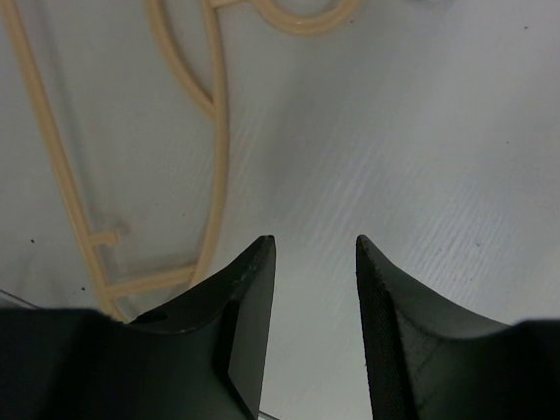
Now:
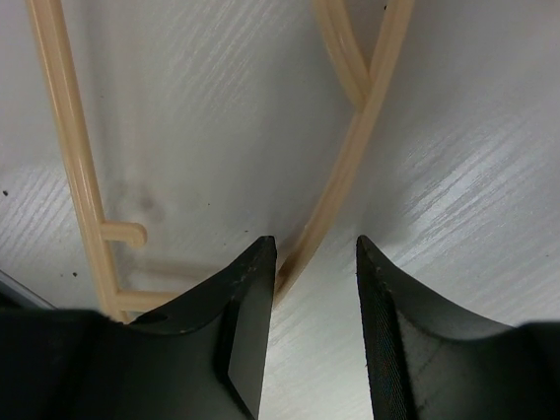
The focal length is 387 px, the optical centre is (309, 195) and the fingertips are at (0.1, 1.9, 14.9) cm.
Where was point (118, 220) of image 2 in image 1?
[99, 230]
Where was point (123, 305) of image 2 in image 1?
[111, 294]
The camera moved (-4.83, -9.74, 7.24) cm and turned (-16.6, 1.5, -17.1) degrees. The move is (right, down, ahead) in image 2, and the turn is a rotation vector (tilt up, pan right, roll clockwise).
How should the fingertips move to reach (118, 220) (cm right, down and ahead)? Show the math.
Match in image 1: (99, 230)
Lens distortion: small
Without the rotation = (99, 230) rotated by (16.6, -1.5, 17.1) degrees = (93, 49)
Disparity in y = 49 - 220 = -171 px
Pixels from centre = 49 - 195 = -146 px
Depth = (focal length * move down - pixels from centre * move ahead) / disparity = (387 * (-9.74) - (-146) * 7.24) / (-171) = (-3769.38 - (-1057.04)) / (-171) = -2712.34 / (-171) = 15.9 cm
Right of the camera = (x - centre x) * depth / focal length = (118 - 309) * 15.9 / 387 = -7.8 cm
Down from the camera = (y - centre y) * depth / focal length = (220 - 195) * 15.9 / 387 = 1.0 cm
From the fingertips = (right, down, depth) - fingertips = (-7.8, 1.0, 15.9) - (0.1, 1.9, 14.9) = (-7.9, -0.9, 1.0) cm
Between the fingers? no
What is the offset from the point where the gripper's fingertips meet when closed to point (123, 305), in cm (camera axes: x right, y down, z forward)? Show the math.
Match in image 1: (111, 294)
Lens distortion: small
Without the rotation = (111, 294) rotated by (16.6, -1.5, 17.1) degrees = (96, 118)
Disparity in y = 118 - 305 = -187 px
Pixels from centre = 118 - 195 = -77 px
Depth = (focal length * move down - pixels from centre * move ahead) / disparity = (387 * (-9.74) - (-77) * 7.24) / (-187) = (-3769.38 - (-557.48)) / (-187) = -3211.9 / (-187) = 17.2 cm
Right of the camera = (x - centre x) * depth / focal length = (123 - 309) * 17.2 / 387 = -8.3 cm
Down from the camera = (y - centre y) * depth / focal length = (305 - 195) * 17.2 / 387 = 4.9 cm
From the fingertips = (right, down, depth) - fingertips = (-8.3, 4.9, 17.2) - (0.1, 1.9, 14.9) = (-8.4, 3.0, 2.3) cm
Between the fingers? no
